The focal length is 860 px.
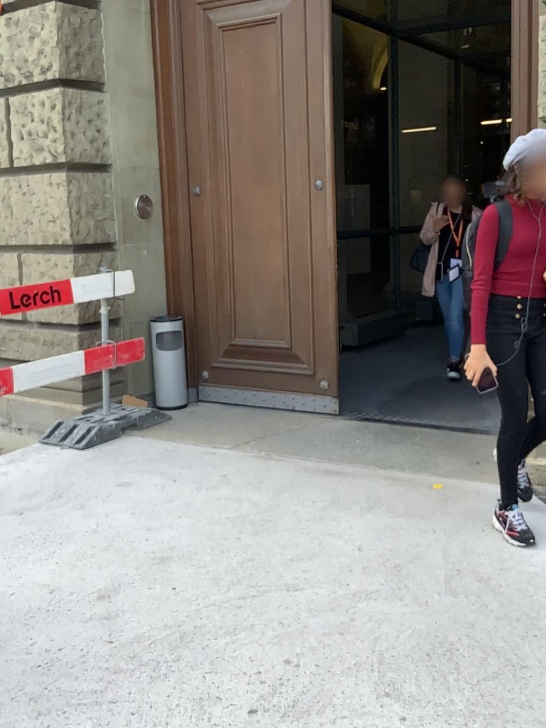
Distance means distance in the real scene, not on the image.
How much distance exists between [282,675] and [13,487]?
2187 mm

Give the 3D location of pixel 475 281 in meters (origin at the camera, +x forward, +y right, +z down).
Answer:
(3.44, 0.81, -0.33)

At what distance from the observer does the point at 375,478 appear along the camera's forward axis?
4297 millimetres

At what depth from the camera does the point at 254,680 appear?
266 cm

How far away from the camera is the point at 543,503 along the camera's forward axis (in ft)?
12.7

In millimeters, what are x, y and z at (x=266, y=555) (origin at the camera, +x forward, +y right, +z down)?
(3510, -26, 771)

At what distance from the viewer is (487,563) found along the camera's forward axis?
132 inches

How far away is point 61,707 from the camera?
8.39 ft

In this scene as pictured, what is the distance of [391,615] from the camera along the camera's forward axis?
9.83 feet

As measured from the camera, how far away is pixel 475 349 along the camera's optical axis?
341 centimetres

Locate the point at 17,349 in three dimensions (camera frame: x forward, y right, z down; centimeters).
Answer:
(499, -148, -8)

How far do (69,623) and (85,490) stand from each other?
1.30 m

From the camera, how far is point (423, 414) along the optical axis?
16.4 feet

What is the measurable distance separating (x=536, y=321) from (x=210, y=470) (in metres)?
1.89

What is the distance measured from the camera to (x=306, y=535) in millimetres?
3686
